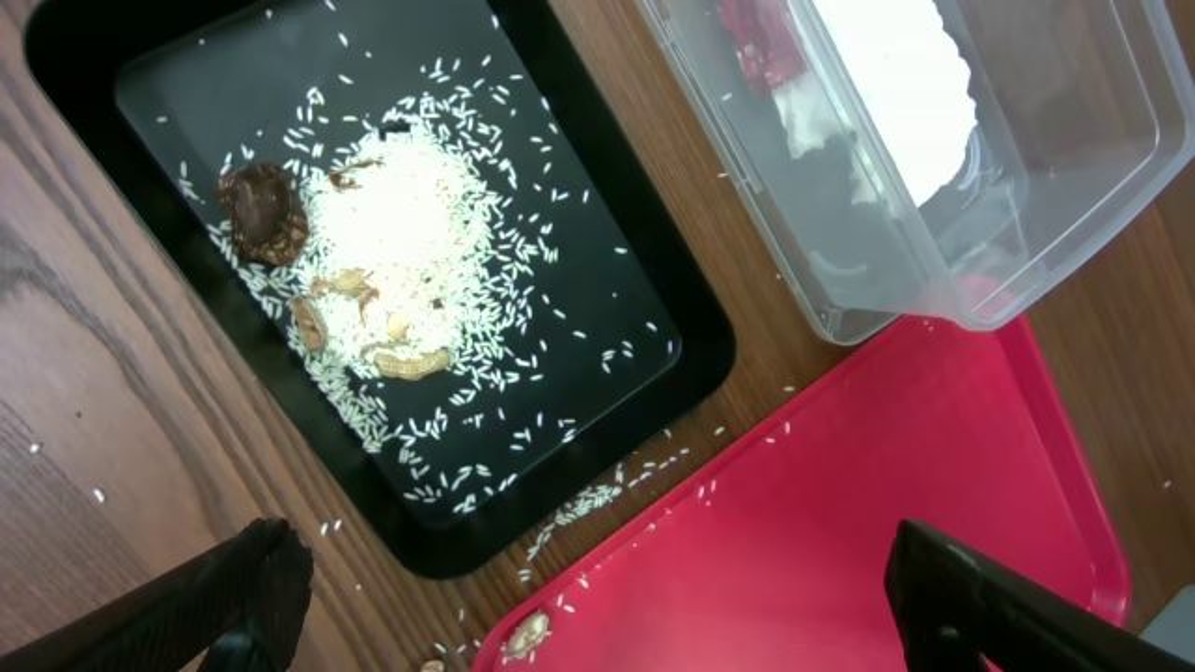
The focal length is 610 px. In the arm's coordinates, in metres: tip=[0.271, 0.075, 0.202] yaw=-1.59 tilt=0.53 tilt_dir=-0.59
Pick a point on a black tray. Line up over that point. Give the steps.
Black tray: at (122, 64)
Spot straight below the gripper: (464, 398)
Offset right in the picture ~ -0.142 m
Offset up in the picture ~ 0.144 m
Picture right, in the arm's axes = (cos(yaw), sin(yaw)) = (cos(-1.59), sin(-1.59)) = (-0.019, -1.000)
Picture up, in the arm's axes = (-sin(yaw), cos(yaw)) = (1.000, -0.019)
Move = offset right * picture right + offset up * picture up = -0.142 * (-0.019, -1.000) + 0.144 * (1.000, -0.019) = (0.147, 0.139) m
New position = tip + move = (0.271, 0.075) + (0.147, 0.139) = (0.418, 0.214) m
Length of the move = sqrt(0.147**2 + 0.139**2) = 0.202 m
Lined up before moving (within 0.02 m)? 0.202 >= 0.02, so no
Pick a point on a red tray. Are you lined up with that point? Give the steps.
Red tray: at (732, 585)
Spot straight below the gripper: (464, 398)
Offset right in the picture ~ 0.151 m
Offset up in the picture ~ -0.113 m
Picture right, in the arm's axes = (cos(yaw), sin(yaw)) = (cos(-1.59), sin(-1.59)) = (-0.019, -1.000)
Picture up, in the arm's axes = (-sin(yaw), cos(yaw)) = (1.000, -0.019)
Move = offset right * picture right + offset up * picture up = 0.151 * (-0.019, -1.000) + (-0.113) * (1.000, -0.019) = (-0.116, -0.149) m
New position = tip + move = (0.271, 0.075) + (-0.116, -0.149) = (0.155, -0.074) m
Length of the move = sqrt((-0.116)**2 + (-0.149)**2) = 0.189 m
Lined up (within 0.02 m)? 0.189 >= 0.02, so no
